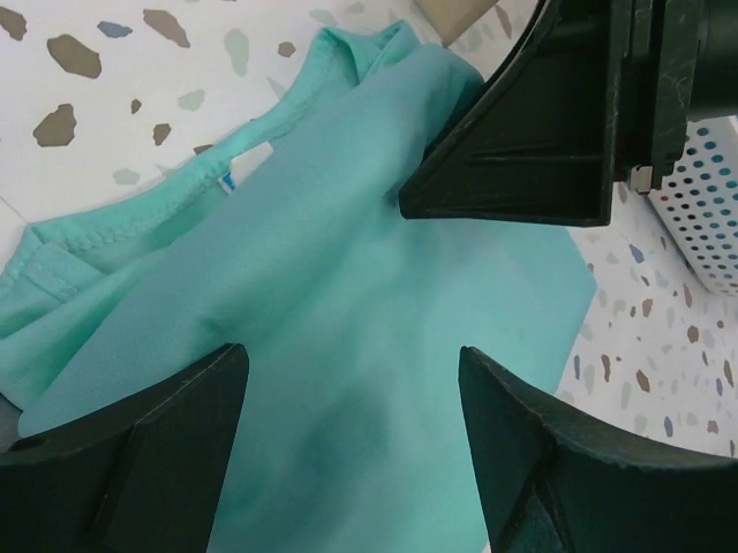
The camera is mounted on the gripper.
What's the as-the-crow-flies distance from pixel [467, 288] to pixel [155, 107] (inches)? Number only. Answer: 6.4
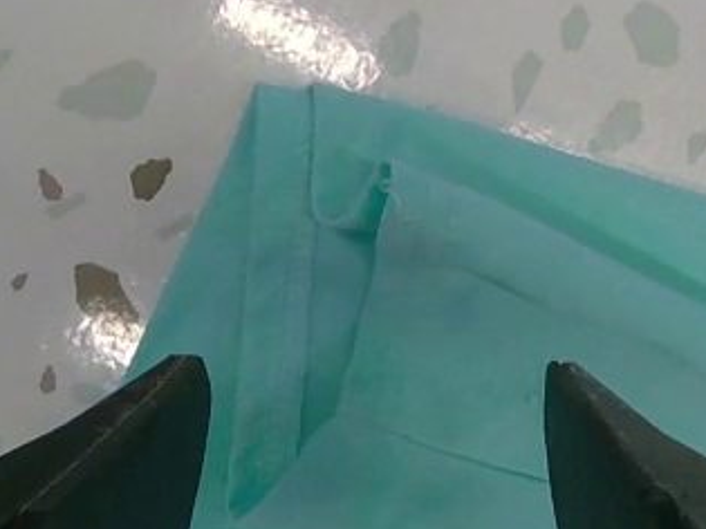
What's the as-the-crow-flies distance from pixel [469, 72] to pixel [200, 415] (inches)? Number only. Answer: 4.6
